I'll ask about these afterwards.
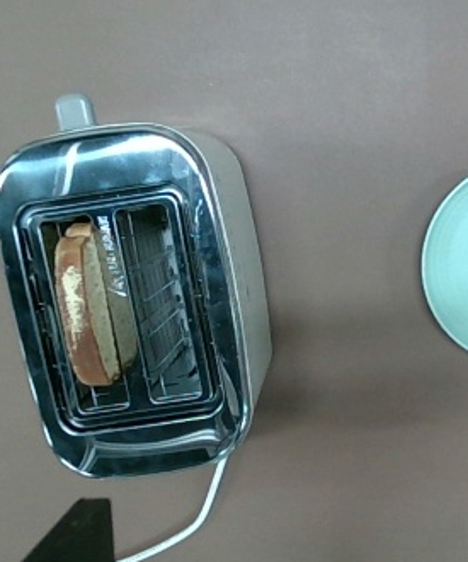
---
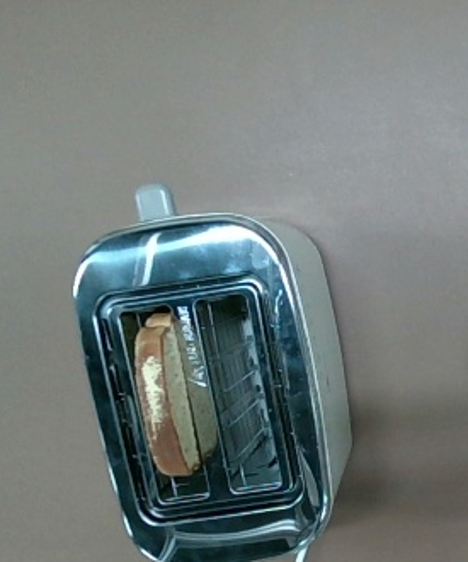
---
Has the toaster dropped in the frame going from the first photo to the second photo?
yes
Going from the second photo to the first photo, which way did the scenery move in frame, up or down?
up
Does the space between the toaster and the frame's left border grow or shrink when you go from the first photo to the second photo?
grow
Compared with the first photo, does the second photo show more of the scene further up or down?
up
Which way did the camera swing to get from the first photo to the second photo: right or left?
left
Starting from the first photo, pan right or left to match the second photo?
left
